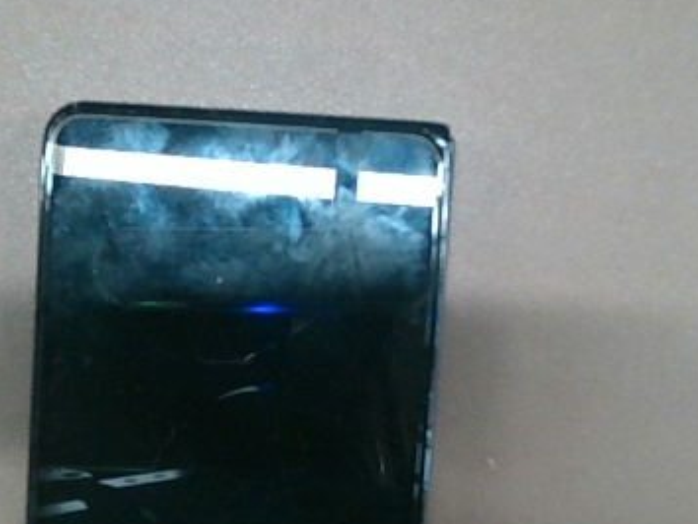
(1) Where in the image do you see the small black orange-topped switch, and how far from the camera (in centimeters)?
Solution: I don't see the small black orange-topped switch anywhere in the frame.
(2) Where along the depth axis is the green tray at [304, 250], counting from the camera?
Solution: There isn't a green tray in this view.
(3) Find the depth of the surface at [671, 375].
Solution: 14.7 cm
